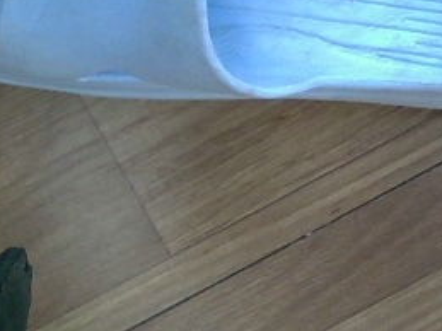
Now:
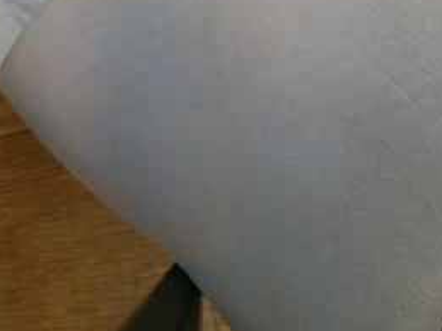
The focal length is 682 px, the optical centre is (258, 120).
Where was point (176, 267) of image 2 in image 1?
on the gripper
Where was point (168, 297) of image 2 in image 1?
on the gripper
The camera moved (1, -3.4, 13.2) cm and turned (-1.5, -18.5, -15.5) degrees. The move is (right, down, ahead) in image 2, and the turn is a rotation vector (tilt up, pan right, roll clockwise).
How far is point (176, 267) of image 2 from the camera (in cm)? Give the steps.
Match in image 1: it moves with the camera, so can't triangulate
Depth: about 8.9 cm
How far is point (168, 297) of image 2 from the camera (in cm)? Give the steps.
Match in image 1: it moves with the camera, so can't triangulate
Depth: about 8.4 cm
